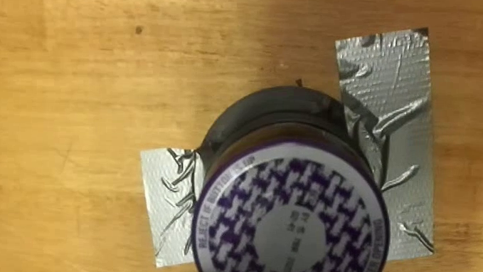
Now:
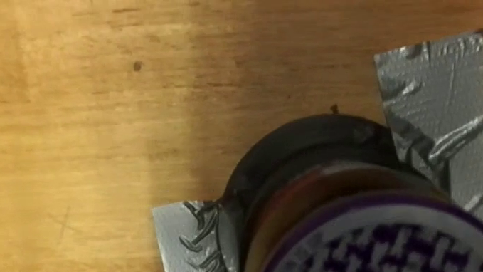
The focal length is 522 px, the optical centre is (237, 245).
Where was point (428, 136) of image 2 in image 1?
[374, 113]
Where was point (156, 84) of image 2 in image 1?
[153, 46]
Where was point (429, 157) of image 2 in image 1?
[373, 131]
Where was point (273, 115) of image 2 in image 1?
[248, 82]
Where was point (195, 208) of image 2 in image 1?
[177, 155]
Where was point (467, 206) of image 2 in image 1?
[403, 174]
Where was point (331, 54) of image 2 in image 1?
[300, 36]
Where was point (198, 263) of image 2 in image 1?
[175, 201]
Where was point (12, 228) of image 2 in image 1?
[22, 156]
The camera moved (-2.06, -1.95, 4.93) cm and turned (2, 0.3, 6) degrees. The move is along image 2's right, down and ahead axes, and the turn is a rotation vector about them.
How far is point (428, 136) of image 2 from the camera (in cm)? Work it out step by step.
Same point in image 1: (374, 113)
Lens distortion: small
Without the rotation = (374, 113) rotated by (-2, -0.3, -6) degrees = (356, 119)
Shift in x = 356 - 428 = -72 px
Pixels from centre = 356 - 237 = 119 px
Depth = (focal length · move right - pixels from centre · move ahead) / shift = (522 · (-2.06) - 119 · 4.93) / (-72) = (-1075.32 - 586.67) / (-72) = -1661.99 / (-72) = 23.1 cm
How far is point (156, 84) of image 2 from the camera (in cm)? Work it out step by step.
Same point in image 1: (153, 46)
Lens distortion: small
Without the rotation = (153, 46) rotated by (-2, -0.3, -6) degrees = (132, 76)
Shift in x = 132 - 156 = -24 px
Pixels from centre = 132 - 237 = -105 px
Depth = (focal length · move right - pixels from centre · move ahead) / shift = (522 · (-2.06) - (-105) · 4.93) / (-24) = (-1075.32 - (-517.65)) / (-24) = -557.67 / (-24) = 23.2 cm
